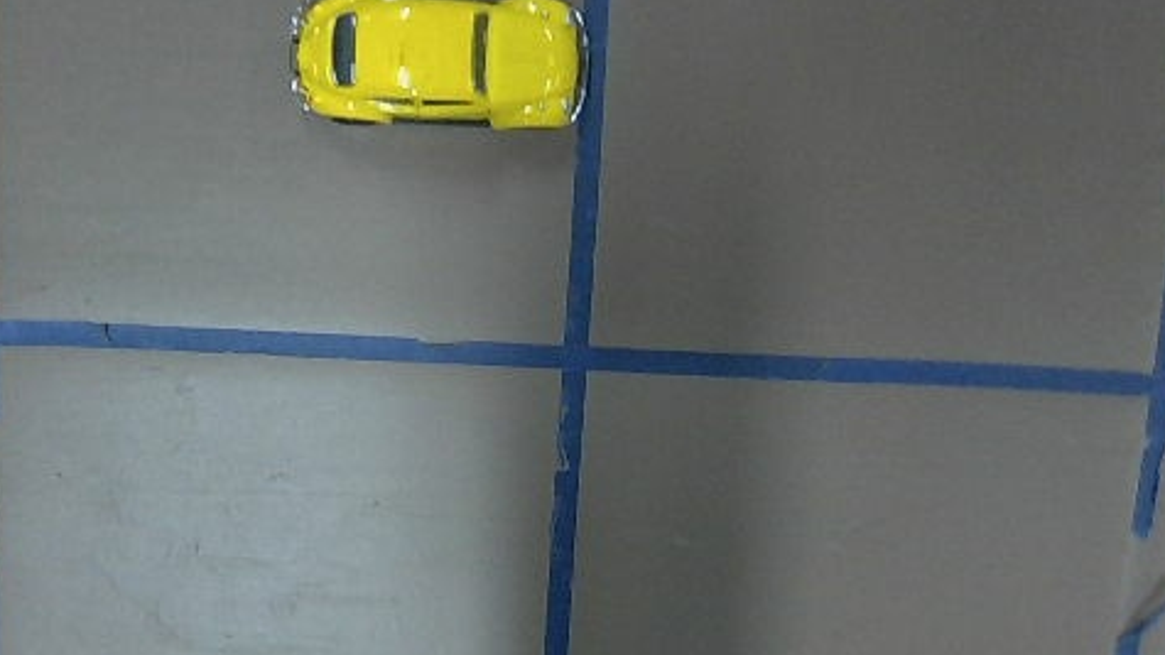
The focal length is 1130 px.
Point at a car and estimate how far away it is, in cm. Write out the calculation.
Pixel: (374, 55)
Endpoints: (292, 55), (584, 62)
Size in the image = sqrt((584 - 292)**2 + (62 - 55)**2) = 292 px
Actual size ~ 11.1 cm
Depth = focal length * actual size / size in the image = 1130 * 11.1 / 292 = 43.0 cm
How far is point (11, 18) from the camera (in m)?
0.45
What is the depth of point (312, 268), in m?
0.46
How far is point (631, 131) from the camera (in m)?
0.46
